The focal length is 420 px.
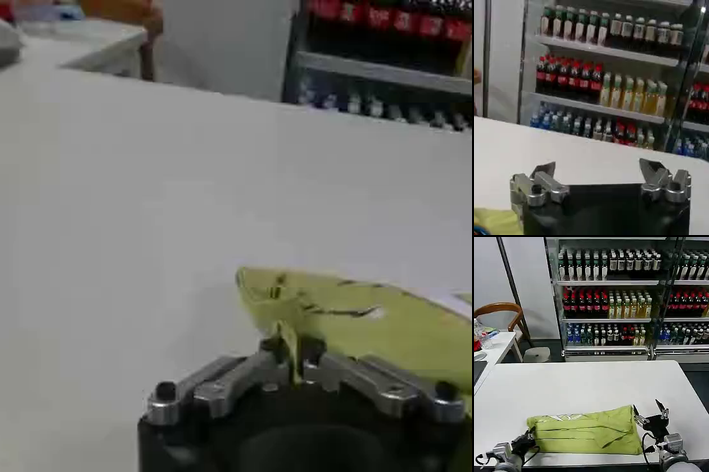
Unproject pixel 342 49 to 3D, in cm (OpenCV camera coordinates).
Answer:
(31.3, -54.3, 121.6)

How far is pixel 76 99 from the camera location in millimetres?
524

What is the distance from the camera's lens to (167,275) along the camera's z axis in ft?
0.90

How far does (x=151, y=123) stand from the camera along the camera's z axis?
0.48 meters

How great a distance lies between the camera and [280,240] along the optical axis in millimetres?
316

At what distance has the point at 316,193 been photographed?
1.257 feet

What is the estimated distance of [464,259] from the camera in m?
0.32

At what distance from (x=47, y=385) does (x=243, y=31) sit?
178.2cm

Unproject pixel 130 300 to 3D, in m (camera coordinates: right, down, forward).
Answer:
(-0.061, 0.038, 0.252)

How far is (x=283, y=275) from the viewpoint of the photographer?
0.880 feet

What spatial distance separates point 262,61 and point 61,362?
5.790ft

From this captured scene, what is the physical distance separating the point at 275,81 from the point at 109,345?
5.751 feet

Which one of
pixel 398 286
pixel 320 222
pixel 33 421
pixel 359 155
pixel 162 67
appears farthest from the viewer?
pixel 162 67

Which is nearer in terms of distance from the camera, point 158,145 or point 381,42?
point 158,145

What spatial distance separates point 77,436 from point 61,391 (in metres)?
0.03

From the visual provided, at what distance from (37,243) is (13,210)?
0.156 feet

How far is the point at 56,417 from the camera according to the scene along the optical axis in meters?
0.19

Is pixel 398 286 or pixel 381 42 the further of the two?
pixel 381 42

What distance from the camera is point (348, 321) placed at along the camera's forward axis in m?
0.24

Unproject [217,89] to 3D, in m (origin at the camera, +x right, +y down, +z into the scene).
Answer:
(-0.079, -0.648, 1.888)

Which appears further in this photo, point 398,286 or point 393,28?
point 393,28

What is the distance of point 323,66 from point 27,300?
3.810 ft

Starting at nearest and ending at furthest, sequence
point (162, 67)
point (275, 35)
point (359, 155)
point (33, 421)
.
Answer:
1. point (33, 421)
2. point (359, 155)
3. point (275, 35)
4. point (162, 67)
